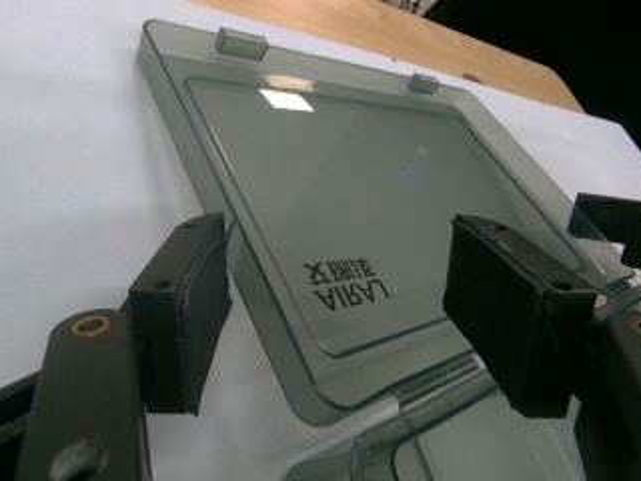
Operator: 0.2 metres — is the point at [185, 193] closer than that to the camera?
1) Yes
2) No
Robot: 1)
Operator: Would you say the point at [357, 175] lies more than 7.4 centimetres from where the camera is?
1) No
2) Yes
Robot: 2)
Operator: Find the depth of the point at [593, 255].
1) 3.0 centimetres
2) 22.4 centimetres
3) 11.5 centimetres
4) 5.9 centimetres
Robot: 2)
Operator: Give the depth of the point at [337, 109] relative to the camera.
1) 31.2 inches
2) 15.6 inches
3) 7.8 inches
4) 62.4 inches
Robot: 3)
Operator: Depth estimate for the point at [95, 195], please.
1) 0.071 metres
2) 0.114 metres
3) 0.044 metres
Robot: 2)
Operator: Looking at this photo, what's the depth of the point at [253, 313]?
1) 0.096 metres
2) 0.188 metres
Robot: 1)
